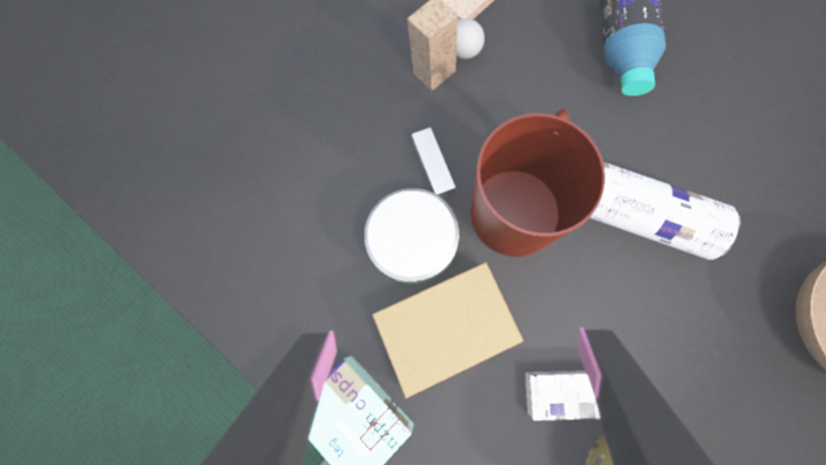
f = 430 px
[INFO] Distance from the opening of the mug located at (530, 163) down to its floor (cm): 11.7
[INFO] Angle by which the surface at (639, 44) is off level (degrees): 34
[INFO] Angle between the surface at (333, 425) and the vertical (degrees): 90
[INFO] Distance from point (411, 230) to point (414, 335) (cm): 9.1
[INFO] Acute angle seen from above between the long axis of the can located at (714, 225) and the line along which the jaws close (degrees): 21
